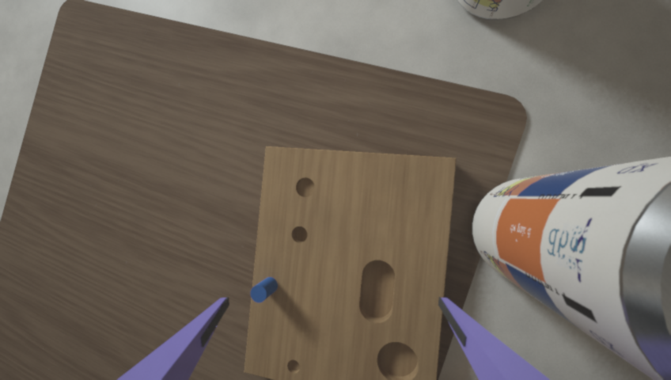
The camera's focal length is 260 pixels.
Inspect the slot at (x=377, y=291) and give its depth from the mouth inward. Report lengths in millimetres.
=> 7 millimetres
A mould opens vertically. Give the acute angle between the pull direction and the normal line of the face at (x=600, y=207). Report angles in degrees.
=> 90 degrees
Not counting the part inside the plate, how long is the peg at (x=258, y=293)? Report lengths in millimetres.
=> 18 millimetres
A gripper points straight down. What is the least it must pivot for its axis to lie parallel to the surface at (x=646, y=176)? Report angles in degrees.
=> 0 degrees
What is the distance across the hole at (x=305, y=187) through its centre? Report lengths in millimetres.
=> 14 millimetres
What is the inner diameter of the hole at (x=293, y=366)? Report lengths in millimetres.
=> 9 millimetres
